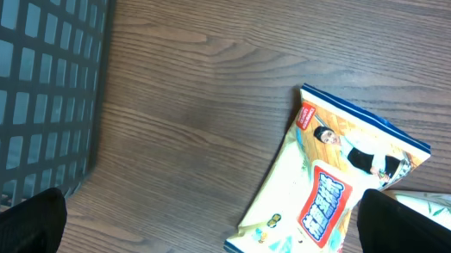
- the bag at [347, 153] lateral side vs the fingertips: right
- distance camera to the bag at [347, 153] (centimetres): 28
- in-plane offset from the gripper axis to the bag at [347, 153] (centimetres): right by 14, down by 9
